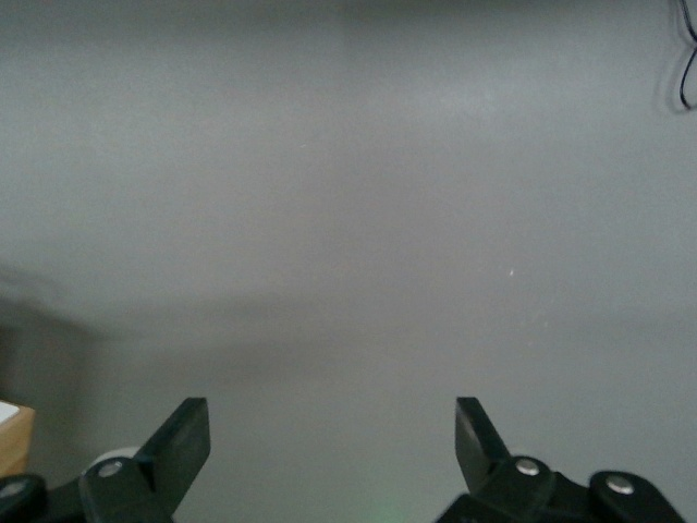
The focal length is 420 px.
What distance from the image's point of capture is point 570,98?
500mm

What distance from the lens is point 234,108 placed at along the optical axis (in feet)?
1.685

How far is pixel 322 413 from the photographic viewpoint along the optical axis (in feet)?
1.978

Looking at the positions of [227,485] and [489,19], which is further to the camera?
[227,485]

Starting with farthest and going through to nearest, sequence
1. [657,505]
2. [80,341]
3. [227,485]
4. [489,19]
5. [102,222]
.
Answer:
[227,485] → [80,341] → [102,222] → [489,19] → [657,505]

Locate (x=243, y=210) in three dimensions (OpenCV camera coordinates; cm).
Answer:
(-13.8, -6.7, 54.1)

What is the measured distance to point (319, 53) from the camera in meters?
0.497

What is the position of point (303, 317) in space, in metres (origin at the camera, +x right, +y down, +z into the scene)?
(-0.065, 0.074, 0.571)

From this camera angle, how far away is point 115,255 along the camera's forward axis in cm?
55.9

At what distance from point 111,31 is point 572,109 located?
1.835 feet

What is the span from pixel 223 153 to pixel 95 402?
412 mm

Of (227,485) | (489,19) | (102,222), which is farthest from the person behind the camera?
(227,485)

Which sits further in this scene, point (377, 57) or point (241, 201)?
point (241, 201)

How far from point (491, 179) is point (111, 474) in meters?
0.505

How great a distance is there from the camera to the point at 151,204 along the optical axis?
0.543 metres

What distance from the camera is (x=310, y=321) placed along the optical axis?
1.877 feet

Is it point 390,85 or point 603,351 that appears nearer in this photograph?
point 390,85

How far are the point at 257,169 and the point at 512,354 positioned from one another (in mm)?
419

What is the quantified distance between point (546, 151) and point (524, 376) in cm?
30.1

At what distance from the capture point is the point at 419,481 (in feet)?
2.044

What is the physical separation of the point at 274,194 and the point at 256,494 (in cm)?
45.2

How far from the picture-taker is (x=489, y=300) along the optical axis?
0.558 meters

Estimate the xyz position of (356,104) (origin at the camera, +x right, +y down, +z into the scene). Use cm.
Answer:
(0.6, -19.2, 50.8)
